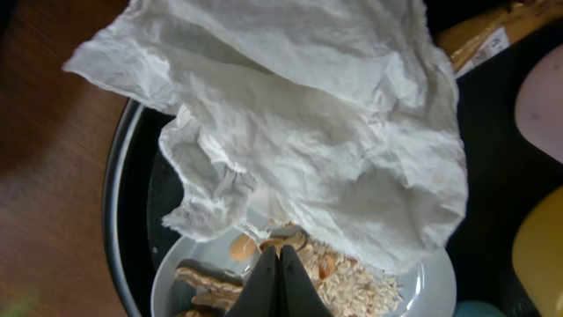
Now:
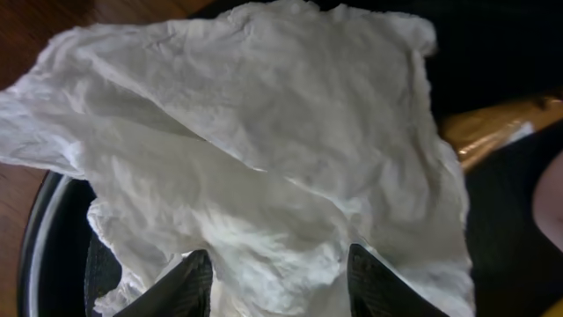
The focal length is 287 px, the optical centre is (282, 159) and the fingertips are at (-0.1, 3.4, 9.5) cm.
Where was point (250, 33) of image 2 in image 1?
out of view
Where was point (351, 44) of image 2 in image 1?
out of view
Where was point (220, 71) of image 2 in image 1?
[267, 2]
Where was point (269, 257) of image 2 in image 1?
[308, 153]
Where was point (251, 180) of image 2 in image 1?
[291, 97]
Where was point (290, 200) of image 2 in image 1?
[321, 108]
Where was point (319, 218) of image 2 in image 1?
[344, 124]
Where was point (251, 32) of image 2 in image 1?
out of view
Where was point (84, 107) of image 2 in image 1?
[159, 44]
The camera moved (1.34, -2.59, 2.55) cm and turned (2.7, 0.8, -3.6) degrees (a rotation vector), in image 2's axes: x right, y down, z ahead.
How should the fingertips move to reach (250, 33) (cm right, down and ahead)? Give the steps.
Match in image 1: out of view, so can't triangulate
Depth ~ 8.9 cm
Right of the camera = (x - centre x) * depth / focal length = (250 - 282) * 8.9 / 287 = -1.0 cm
Down from the camera = (y - centre y) * depth / focal length = (33 - 159) * 8.9 / 287 = -3.9 cm
From the fingertips = (right, down, depth) - fingertips = (-1.0, -3.9, 8.9) - (-0.1, 3.4, 9.5) = (-0.9, -7.3, -0.6) cm
Between the fingers? no
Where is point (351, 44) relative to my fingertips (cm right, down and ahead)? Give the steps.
Match in image 1: out of view, so can't triangulate
Depth ~ 9.4 cm
Right of the camera = (x - centre x) * depth / focal length = (351 - 282) * 9.4 / 287 = 2.3 cm
Down from the camera = (y - centre y) * depth / focal length = (44 - 159) * 9.4 / 287 = -3.8 cm
From the fingertips = (right, down, depth) - fingertips = (2.3, -3.8, 9.4) - (-0.1, 3.4, 9.5) = (2.4, -7.2, -0.1) cm
Between the fingers? no
